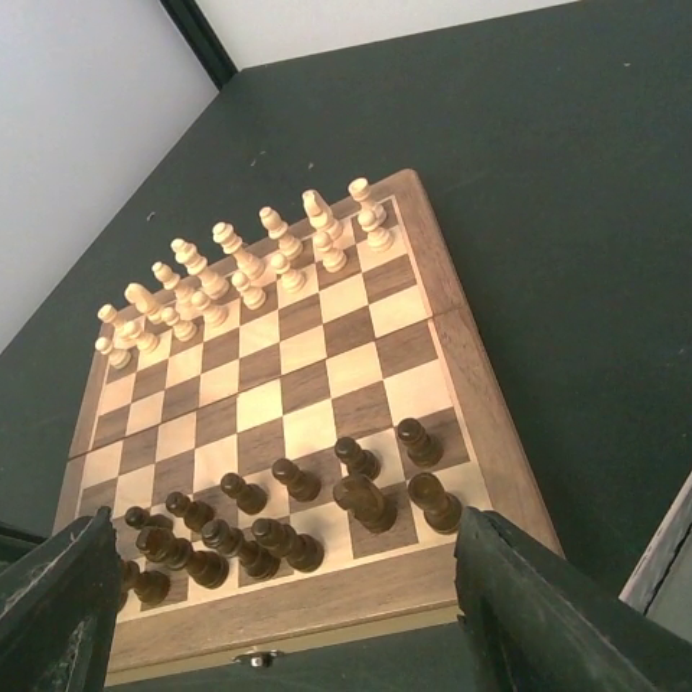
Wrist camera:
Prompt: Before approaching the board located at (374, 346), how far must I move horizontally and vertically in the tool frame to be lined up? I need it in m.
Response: 0.051 m to the right, then 0.065 m down

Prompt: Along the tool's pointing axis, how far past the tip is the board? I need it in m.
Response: approx. 0.213 m

